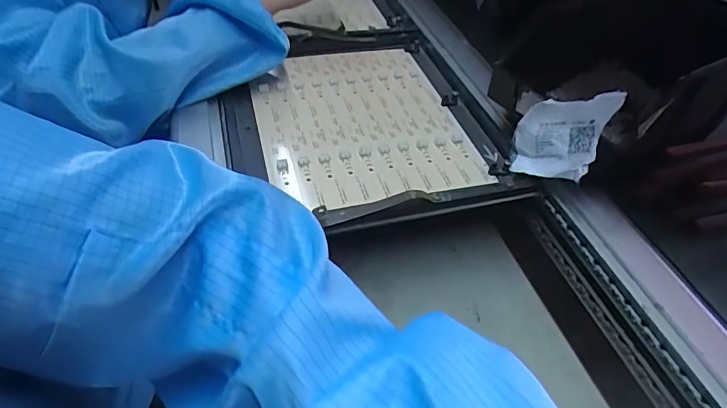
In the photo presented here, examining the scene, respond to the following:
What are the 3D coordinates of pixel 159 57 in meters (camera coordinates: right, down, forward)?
(-0.197, -0.141, 0.437)

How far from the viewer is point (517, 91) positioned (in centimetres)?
42.9

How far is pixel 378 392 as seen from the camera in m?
0.178

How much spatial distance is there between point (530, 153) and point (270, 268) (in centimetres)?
30.4

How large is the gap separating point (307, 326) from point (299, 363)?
1.5 cm

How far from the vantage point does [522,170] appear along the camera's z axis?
16.93 inches

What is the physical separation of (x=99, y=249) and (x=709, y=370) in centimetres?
37.6

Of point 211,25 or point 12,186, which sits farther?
point 211,25

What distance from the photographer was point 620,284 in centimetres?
35.7

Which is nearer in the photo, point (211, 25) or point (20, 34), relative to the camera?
point (20, 34)

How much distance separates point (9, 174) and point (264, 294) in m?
0.110

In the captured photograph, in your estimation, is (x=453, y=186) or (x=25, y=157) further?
(x=453, y=186)

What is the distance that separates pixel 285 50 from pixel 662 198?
1.294ft

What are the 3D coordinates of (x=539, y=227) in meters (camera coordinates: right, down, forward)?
(0.173, 0.023, 0.445)

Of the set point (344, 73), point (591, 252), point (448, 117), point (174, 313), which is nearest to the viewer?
point (174, 313)

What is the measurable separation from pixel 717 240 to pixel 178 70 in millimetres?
504

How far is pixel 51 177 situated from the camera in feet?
0.600

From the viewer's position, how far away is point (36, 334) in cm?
19.6

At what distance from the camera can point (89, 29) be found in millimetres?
420

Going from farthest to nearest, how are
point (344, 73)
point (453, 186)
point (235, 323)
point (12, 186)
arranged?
point (344, 73) → point (453, 186) → point (235, 323) → point (12, 186)

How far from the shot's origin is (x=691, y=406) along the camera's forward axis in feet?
1.005

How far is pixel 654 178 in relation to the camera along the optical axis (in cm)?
40.8

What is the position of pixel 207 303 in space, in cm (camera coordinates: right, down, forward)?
(-7.4, 4.7, 21.5)
